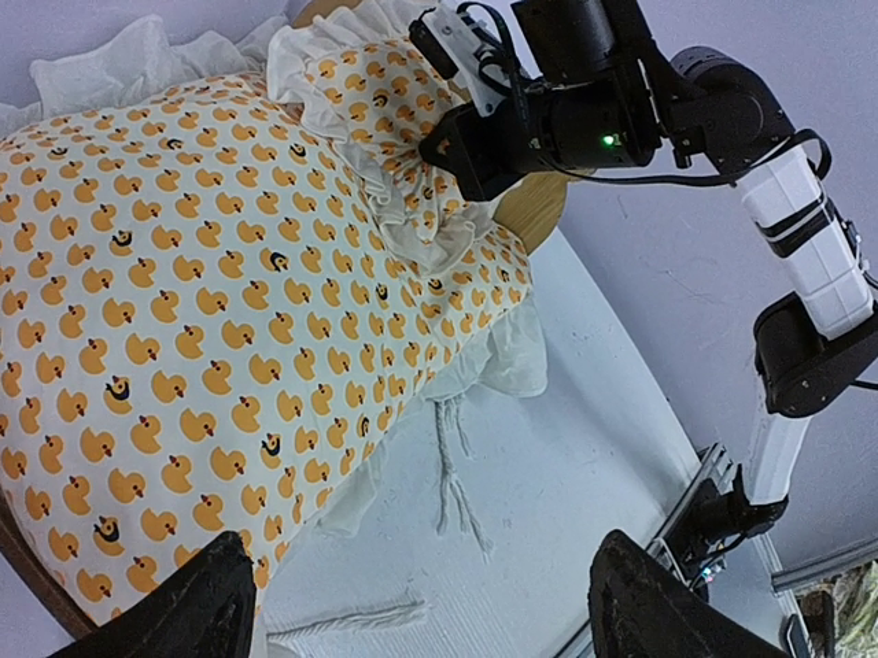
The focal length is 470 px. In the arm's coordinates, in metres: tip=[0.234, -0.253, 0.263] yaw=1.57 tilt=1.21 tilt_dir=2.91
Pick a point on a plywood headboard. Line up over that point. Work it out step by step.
Plywood headboard: at (538, 204)
Going straight down, the gripper lands at: (227, 604)
Offset right in the image ≈ 0.185 m
Offset up in the image ≈ 0.363 m
Image right, in the arm's axes = (cos(yaw), sin(yaw)) = (cos(1.57), sin(1.57)) = (0.001, 1.000)
Image up, in the arm's axes = (-sin(yaw), cos(yaw)) = (-1.000, 0.001)
Move = offset right * image right + offset up * image up = 0.185 * (0.001, 1.000) + 0.363 * (-1.000, 0.001) = (-0.363, 0.185) m
Target = tip + move = (0.234, -0.253) + (-0.363, 0.185) = (-0.129, -0.068) m
Distance to move = sqrt((-0.363)^2 + 0.185^2) = 0.407 m
Lined up before moving (within 0.02 m)? 0.407 >= 0.02, so no
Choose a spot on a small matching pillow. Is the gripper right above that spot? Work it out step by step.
Small matching pillow: at (364, 89)
Going straight down, the gripper lands at: (227, 604)
Offset right in the image ≈ -0.024 m (measured in the arm's xy plane; from this camera angle, the point appears right of the landing spot)
Offset up in the image ≈ 0.323 m
Image right, in the arm's axes = (cos(yaw), sin(yaw)) = (cos(1.57), sin(1.57)) = (0.001, 1.000)
Image up, in the arm's axes = (-sin(yaw), cos(yaw)) = (-1.000, 0.001)
Move = offset right * image right + offset up * image up = -0.024 * (0.001, 1.000) + 0.323 * (-1.000, 0.001) = (-0.323, -0.024) m
Target = tip + move = (0.234, -0.253) + (-0.323, -0.024) = (-0.089, -0.277) m
Distance to move = sqrt((-0.323)^2 + (-0.024)^2) = 0.324 m
Lined up (within 0.02 m)? 0.324 >= 0.02, so no
